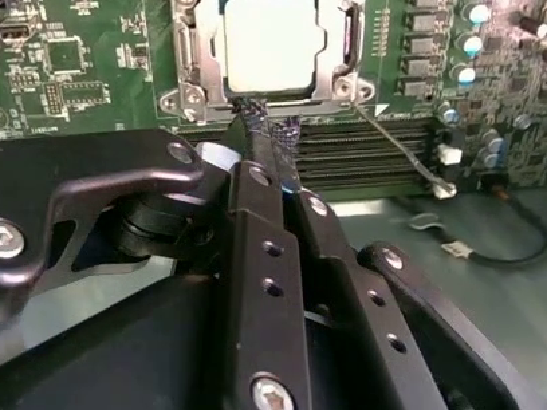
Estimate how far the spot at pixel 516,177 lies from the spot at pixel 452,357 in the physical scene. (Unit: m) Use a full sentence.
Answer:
distance from the spot at pixel 452,357 to the spot at pixel 516,177 is roughly 0.224 meters
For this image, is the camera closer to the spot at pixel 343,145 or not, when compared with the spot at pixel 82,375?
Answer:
No.
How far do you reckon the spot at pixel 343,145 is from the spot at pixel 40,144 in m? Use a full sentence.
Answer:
The 3D distance between the spot at pixel 343,145 and the spot at pixel 40,144 comes to 0.198 meters.
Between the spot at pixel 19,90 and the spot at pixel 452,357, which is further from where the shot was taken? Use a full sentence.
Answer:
Of the spot at pixel 452,357 and the spot at pixel 19,90, the more distant from the viewpoint is the spot at pixel 19,90.
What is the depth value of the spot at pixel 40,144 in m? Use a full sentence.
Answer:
In camera coordinates, the spot at pixel 40,144 has a depth of 0.090 meters.
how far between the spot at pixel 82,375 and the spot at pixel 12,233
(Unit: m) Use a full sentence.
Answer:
Between the spot at pixel 82,375 and the spot at pixel 12,233, the distance is 0.023 meters.
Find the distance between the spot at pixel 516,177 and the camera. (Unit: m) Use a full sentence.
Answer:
Relative to the camera, the spot at pixel 516,177 sits at a depth of 0.299 meters.
